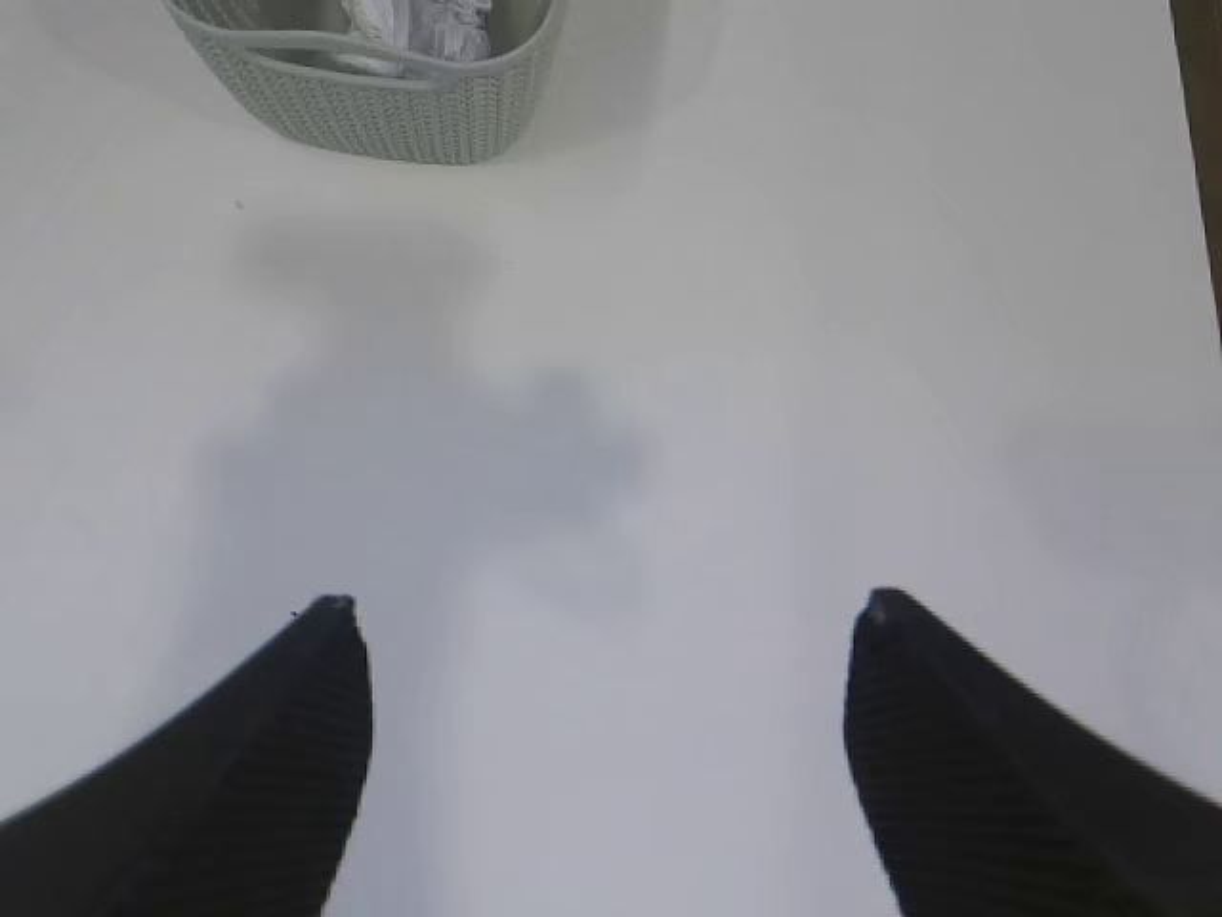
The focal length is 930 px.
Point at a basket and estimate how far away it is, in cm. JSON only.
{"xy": [392, 107], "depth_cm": 36.8}
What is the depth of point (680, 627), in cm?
38.0
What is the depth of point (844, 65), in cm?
46.2
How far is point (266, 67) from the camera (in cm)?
34.6
